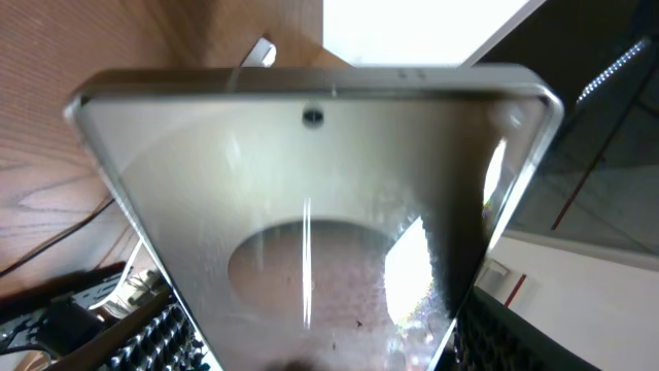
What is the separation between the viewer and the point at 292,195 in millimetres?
69

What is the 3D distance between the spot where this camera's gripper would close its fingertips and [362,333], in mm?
14

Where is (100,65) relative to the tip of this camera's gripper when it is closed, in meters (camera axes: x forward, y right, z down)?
(0.238, -0.232, -0.155)

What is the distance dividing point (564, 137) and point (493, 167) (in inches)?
154.79

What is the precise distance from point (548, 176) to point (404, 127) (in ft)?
12.566

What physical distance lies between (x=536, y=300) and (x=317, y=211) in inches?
126.67

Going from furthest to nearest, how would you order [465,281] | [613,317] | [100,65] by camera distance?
[613,317] > [100,65] > [465,281]

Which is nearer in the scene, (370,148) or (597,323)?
(370,148)

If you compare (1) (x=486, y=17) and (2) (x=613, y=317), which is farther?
(2) (x=613, y=317)

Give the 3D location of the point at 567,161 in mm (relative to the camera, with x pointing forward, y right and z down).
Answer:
(3149, 2239, -233)

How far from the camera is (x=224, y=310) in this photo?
9.1 centimetres

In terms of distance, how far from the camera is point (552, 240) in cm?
171.8

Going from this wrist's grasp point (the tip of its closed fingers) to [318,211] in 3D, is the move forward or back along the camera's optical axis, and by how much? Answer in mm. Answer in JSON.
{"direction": "back", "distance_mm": 24}

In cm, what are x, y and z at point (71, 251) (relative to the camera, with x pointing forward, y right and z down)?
(48.3, -38.0, 9.6)

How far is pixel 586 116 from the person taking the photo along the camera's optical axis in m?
3.131

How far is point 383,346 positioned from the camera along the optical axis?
0.101 meters

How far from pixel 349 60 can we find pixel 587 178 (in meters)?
2.936

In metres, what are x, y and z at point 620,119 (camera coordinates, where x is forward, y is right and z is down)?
(2.927, 2.550, -0.591)

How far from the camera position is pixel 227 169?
0.213 ft

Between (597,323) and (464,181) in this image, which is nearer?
(464,181)

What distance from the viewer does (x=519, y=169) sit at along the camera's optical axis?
2.53 inches

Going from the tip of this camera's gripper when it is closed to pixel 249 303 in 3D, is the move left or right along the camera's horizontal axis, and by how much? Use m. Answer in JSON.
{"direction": "left", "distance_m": 0.021}

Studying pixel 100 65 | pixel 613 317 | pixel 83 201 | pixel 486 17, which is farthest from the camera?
pixel 613 317

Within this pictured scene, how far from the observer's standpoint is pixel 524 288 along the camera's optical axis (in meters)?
2.955

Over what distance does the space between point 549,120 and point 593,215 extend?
3523 mm

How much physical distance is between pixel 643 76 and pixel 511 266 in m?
1.975

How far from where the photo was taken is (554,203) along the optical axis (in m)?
3.117
